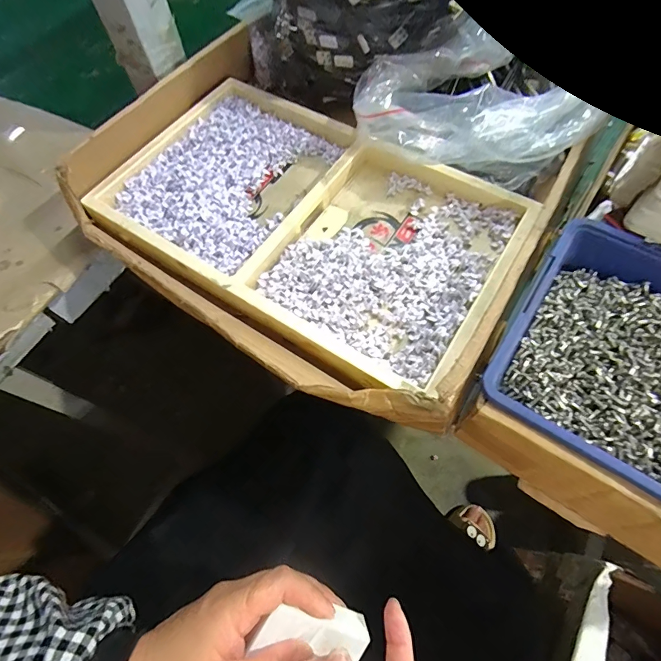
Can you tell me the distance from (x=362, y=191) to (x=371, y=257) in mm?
83

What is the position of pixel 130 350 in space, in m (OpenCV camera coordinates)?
(-0.569, 0.058, 1.106)

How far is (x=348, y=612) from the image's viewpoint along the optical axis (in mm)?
270

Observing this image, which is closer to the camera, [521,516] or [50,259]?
[50,259]

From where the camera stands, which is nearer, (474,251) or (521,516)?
(474,251)

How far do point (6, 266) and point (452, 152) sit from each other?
1.275ft

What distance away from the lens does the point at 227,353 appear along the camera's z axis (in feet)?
3.916

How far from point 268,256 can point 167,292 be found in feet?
0.256

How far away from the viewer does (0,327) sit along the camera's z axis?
0.307 metres

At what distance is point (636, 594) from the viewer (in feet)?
2.467

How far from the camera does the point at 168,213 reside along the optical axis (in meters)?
0.321

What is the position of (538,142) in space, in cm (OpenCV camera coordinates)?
(15.1, -13.7, 28.3)

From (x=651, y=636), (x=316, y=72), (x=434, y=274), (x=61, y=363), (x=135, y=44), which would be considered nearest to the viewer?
(x=434, y=274)

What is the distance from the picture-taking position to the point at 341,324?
0.279 metres

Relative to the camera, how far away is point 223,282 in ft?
0.935

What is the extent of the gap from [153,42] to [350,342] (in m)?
0.309

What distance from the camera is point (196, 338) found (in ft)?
3.801

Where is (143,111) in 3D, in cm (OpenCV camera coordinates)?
(-16.1, -18.8, 33.4)

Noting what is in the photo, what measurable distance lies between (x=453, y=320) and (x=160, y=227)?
24.4 centimetres

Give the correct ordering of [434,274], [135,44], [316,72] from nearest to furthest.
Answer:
[434,274] → [135,44] → [316,72]

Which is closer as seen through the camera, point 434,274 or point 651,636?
point 434,274

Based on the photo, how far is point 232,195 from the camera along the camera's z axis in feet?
1.101

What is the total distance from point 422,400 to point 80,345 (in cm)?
110.5
